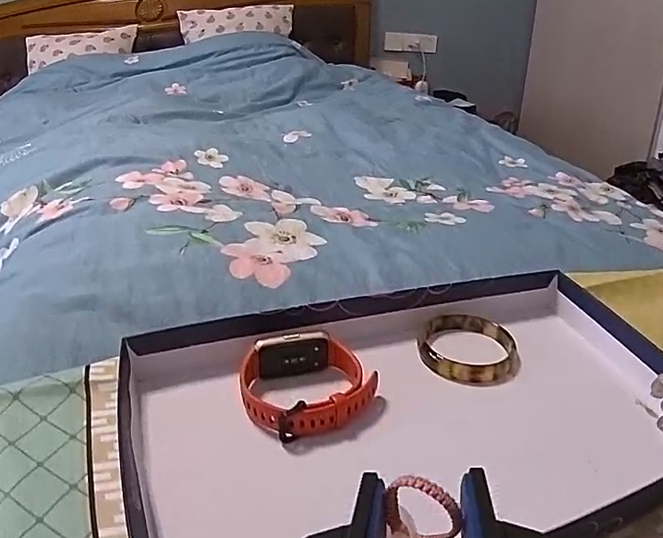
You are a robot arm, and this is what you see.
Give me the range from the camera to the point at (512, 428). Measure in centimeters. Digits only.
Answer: 27
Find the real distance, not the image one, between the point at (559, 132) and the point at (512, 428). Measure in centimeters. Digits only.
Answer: 244
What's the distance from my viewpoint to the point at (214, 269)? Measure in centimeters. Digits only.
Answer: 53
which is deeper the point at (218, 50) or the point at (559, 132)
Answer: point at (559, 132)
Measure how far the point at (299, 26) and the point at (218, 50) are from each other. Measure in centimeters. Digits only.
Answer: 41
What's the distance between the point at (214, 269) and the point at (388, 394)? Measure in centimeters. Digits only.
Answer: 29
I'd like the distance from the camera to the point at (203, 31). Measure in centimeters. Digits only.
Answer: 189
